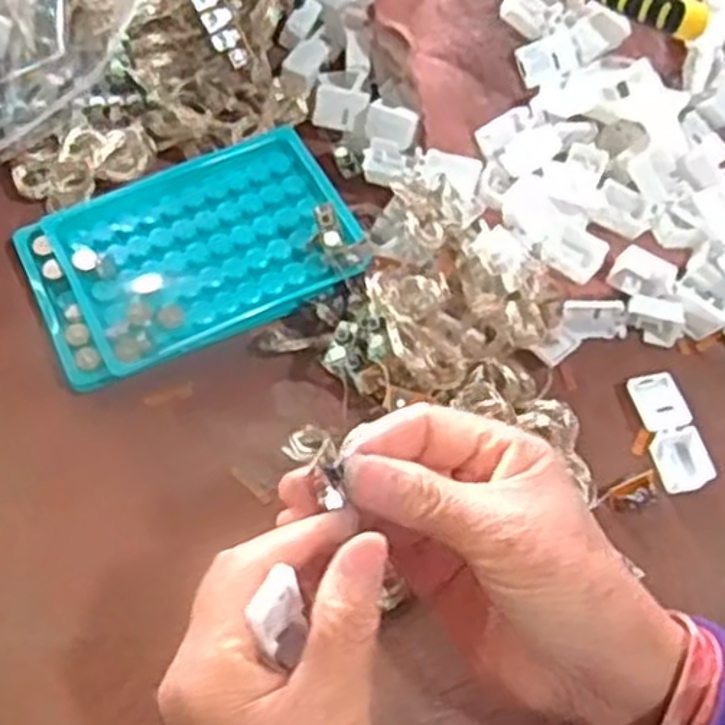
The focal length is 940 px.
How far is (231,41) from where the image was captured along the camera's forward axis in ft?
1.51

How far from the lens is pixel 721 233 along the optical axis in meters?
0.47

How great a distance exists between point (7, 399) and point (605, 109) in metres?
0.32

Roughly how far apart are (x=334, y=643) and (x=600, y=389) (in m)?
0.22

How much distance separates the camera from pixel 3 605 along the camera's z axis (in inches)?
14.31

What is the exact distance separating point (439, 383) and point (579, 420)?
2.72 inches

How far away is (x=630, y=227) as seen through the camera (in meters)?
0.47

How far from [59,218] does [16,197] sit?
0.04 m

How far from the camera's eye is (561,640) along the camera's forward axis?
29.1 cm

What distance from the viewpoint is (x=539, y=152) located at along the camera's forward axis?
0.47 m

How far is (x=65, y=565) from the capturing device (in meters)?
0.38

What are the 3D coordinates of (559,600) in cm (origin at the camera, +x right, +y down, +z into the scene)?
(6.0, 7.5, 28.9)

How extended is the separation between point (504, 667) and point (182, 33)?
349 mm

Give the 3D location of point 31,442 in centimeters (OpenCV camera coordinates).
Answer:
(-14.8, 3.6, 40.5)

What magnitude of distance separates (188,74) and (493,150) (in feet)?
0.53

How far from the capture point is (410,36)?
494 mm

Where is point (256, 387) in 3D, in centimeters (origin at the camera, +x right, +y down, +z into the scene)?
(-5.0, 1.3, 42.7)

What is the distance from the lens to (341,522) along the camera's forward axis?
299mm
